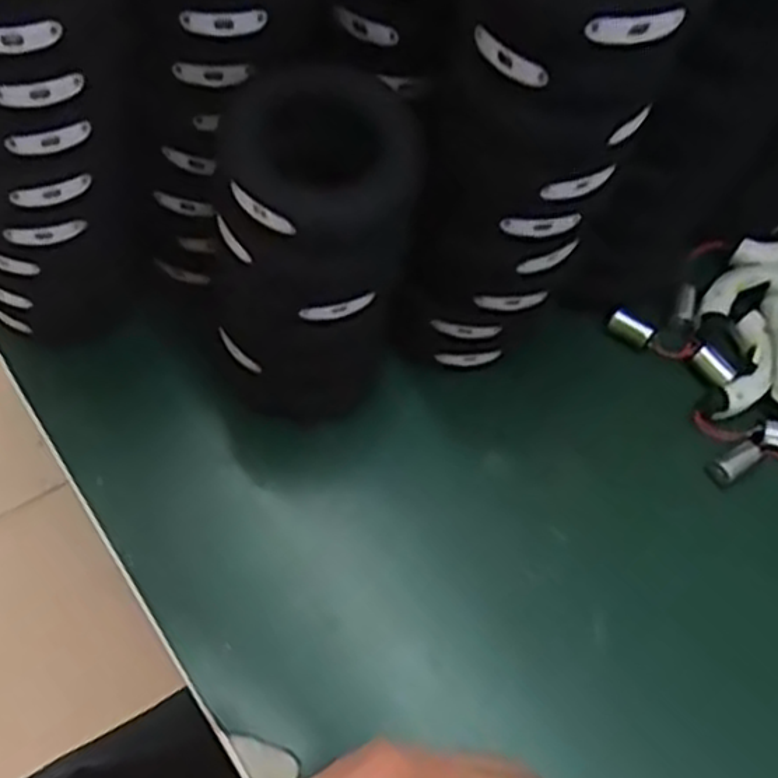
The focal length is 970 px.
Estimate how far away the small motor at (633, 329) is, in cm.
44.2
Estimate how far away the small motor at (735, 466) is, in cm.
41.8
